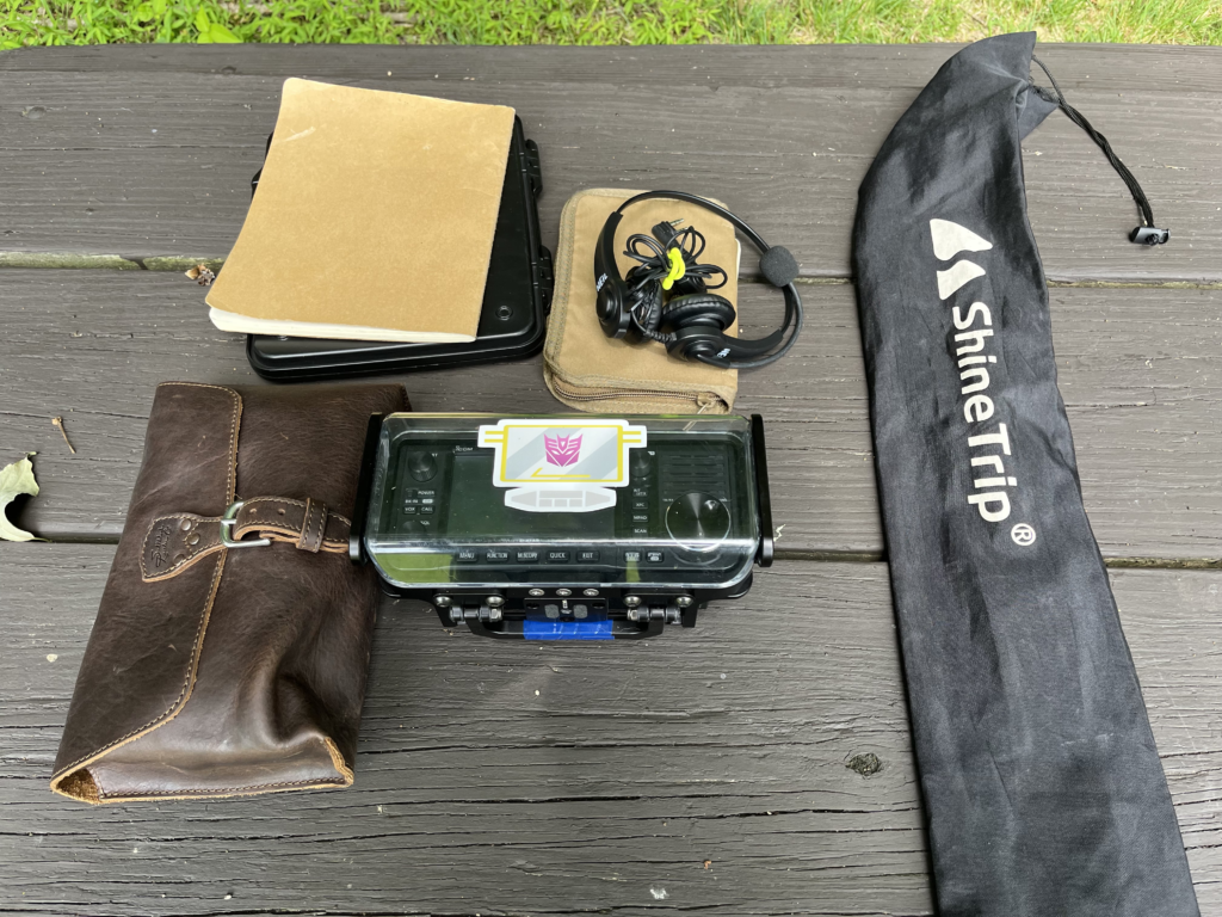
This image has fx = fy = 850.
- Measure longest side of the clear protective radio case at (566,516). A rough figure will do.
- close to 0.20 metres
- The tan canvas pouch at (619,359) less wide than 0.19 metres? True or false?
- true
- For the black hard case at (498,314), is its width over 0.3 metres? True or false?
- false
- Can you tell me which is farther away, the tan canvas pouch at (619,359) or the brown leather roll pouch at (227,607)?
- It's the tan canvas pouch.
